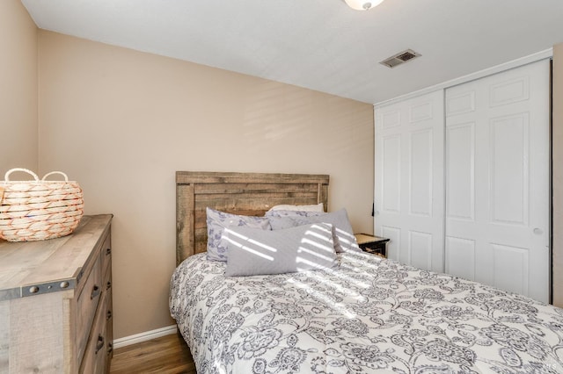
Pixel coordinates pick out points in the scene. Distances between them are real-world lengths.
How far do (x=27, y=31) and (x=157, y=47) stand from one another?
770mm

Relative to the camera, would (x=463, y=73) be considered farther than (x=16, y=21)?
Yes

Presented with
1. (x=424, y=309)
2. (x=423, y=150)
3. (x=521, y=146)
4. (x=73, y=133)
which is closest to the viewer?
(x=424, y=309)

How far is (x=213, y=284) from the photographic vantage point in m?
1.62

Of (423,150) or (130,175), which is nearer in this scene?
(130,175)

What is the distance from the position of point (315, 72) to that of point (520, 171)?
1994 mm

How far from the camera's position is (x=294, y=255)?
1.87m

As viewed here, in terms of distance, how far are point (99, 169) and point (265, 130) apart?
1468mm

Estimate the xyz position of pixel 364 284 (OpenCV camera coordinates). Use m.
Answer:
(0.50, 0.59, 1.65)

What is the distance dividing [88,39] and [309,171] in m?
2.24

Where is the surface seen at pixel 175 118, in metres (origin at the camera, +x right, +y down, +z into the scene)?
(-0.90, -0.59, 2.34)

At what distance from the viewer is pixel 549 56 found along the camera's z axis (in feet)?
7.07

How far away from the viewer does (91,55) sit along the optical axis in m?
2.04

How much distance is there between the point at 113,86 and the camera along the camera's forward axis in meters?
2.12

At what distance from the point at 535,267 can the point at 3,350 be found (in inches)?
126

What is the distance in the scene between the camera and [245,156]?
105 inches

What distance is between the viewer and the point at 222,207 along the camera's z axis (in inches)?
98.7

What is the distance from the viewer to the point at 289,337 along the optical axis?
101 cm

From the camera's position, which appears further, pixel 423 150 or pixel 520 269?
pixel 423 150

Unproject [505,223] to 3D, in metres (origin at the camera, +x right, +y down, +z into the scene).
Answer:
(1.99, 0.32, 2.44)

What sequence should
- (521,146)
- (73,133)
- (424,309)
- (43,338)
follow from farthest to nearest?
(521,146), (73,133), (424,309), (43,338)

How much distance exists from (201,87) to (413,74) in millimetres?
2013

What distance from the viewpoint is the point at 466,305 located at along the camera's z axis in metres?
1.35
